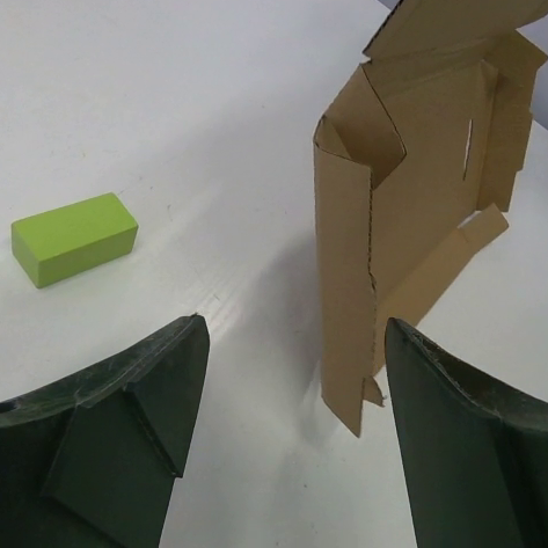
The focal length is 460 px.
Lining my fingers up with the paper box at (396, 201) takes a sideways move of 57 mm right.
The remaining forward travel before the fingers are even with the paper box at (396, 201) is 130 mm.
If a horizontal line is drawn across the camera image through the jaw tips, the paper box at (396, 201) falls above it.
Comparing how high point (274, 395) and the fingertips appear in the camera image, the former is lower.
